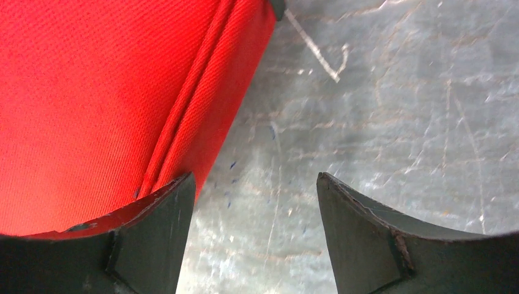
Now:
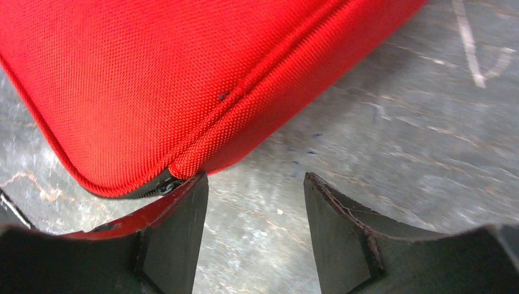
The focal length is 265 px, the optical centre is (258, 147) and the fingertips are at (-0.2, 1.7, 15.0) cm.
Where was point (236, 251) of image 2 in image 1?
[211, 286]
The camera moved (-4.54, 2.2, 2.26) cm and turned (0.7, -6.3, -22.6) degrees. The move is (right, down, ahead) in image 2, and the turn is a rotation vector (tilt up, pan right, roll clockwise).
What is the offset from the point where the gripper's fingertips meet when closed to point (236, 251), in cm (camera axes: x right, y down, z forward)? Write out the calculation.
Same point in image 1: (211, 286)
Lens distortion: small
Corrected for the turn = (211, 286) rotated by (-0.7, 6.3, 22.6) degrees = (190, 264)
Parallax in x = 190 - 236 = -46 px
Pixels from centre = 190 - 258 = -68 px
Depth = (focal length * move right - pixels from centre * move ahead) / parallax = (265 * (-4.54) - (-68) * 2.26) / (-46) = (-1203.1 - (-153.68)) / (-46) = -1049.42 / (-46) = 22.8 cm
Right of the camera = (x - centre x) * depth / focal length = (236 - 258) * 22.8 / 265 = -1.9 cm
Down from the camera = (y - centre y) * depth / focal length = (251 - 147) * 22.8 / 265 = 8.9 cm
Offset = (right, down, depth) - fingertips = (-1.9, 8.9, 22.8) - (-0.2, 1.7, 15.0) = (-1.7, 7.2, 7.8) cm
Between the fingers? no
